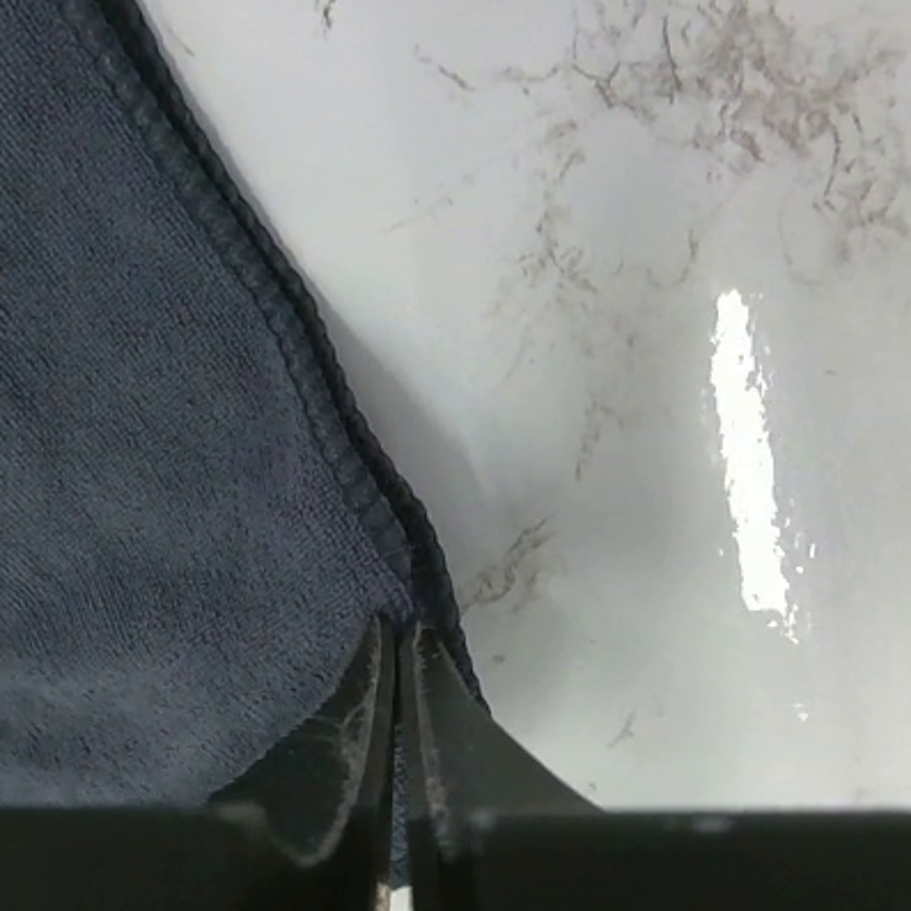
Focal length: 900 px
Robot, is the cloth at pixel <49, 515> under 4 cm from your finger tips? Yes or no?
No
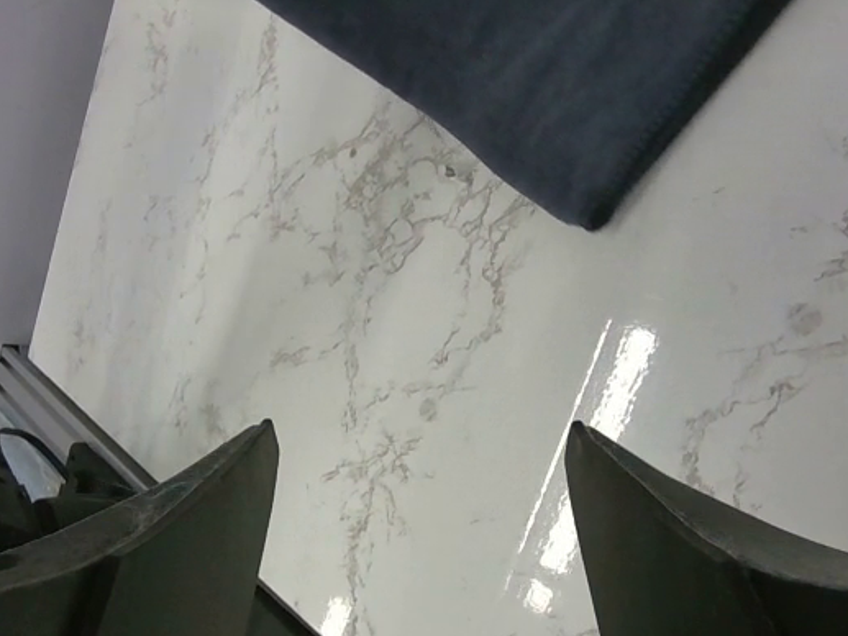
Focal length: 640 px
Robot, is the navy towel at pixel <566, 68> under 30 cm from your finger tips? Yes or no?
Yes
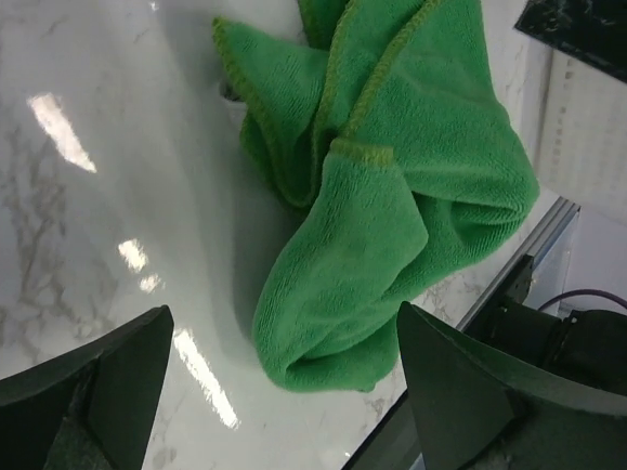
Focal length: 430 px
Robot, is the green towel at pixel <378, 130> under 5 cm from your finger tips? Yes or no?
No
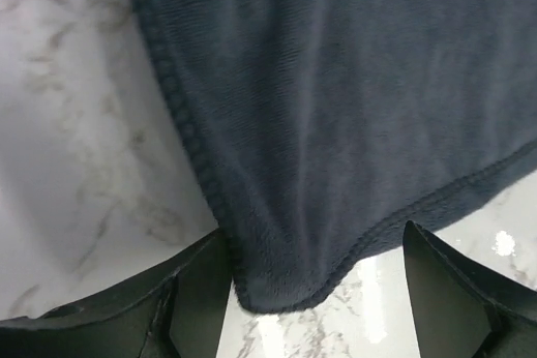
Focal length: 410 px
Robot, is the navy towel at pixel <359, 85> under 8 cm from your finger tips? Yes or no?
Yes
